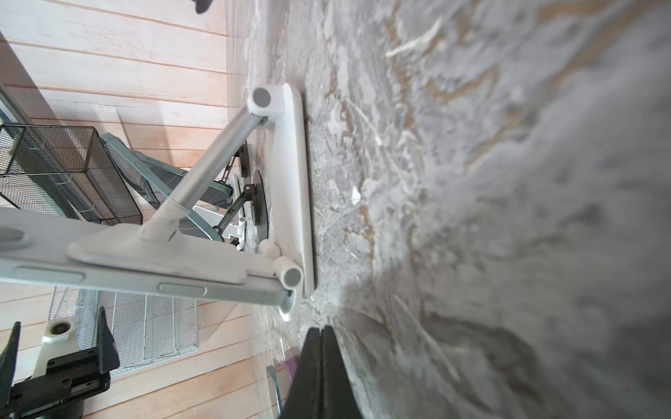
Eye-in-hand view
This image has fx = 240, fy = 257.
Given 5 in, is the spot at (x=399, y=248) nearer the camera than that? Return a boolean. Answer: true
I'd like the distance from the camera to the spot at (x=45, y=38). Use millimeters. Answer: Close to 382 mm.
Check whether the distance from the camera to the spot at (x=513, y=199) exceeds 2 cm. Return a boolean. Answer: true
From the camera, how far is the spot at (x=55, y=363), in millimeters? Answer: Depth: 322 mm.
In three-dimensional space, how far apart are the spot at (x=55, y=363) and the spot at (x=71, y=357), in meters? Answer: The distance is about 0.016 m.
